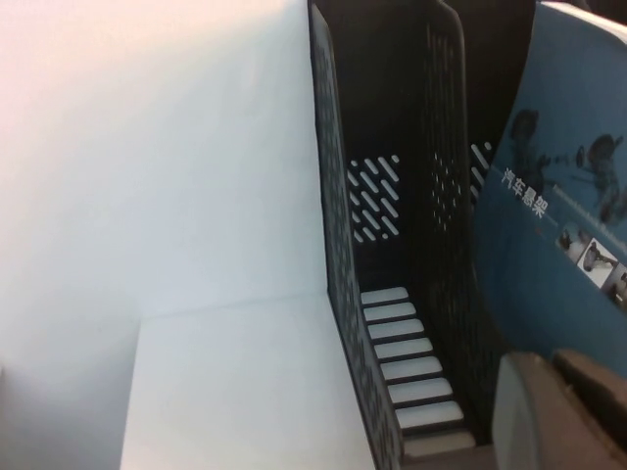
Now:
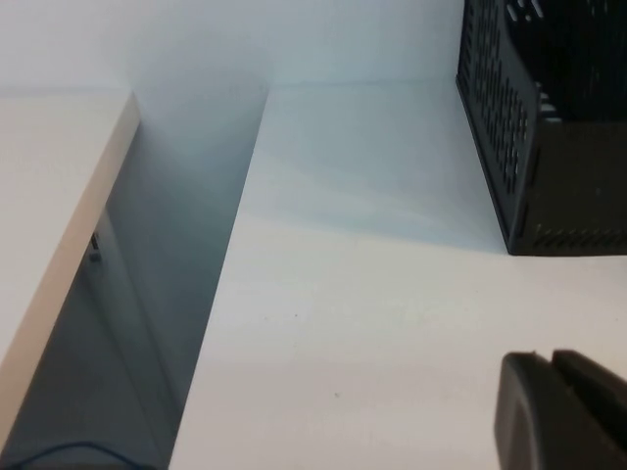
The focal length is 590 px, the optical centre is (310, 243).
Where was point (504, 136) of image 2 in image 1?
[375, 420]
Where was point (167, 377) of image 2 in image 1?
out of view
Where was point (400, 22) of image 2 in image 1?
[266, 252]
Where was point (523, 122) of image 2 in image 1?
[390, 435]
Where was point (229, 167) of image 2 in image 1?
[106, 394]
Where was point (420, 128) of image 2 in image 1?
[298, 367]
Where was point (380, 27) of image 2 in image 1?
[247, 258]
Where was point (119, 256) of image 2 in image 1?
out of view
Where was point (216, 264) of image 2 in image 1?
out of view
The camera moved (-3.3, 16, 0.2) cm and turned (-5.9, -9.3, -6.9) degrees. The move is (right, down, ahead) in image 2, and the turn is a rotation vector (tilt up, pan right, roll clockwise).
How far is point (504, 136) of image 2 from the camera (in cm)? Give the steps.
Match in image 1: (375, 420)
Lens distortion: small
Without the rotation = (375, 420) rotated by (5.9, 9.3, 6.9) degrees = (453, 372)
Parallax in y = 372 - 136 = 236 px
Pixels from centre = 372 - 243 = 129 px
Depth = (focal length * move down - pixels from centre * move ahead) / parallax = (590 * 16 - 129 * 0.2) / 236 = (9440 - 25.8) / 236 = 9414.2 / 236 = 39.9 cm
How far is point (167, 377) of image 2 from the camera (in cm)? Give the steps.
Match in image 1: out of view, so can't triangulate
Depth by eye ≈ 91.9 cm
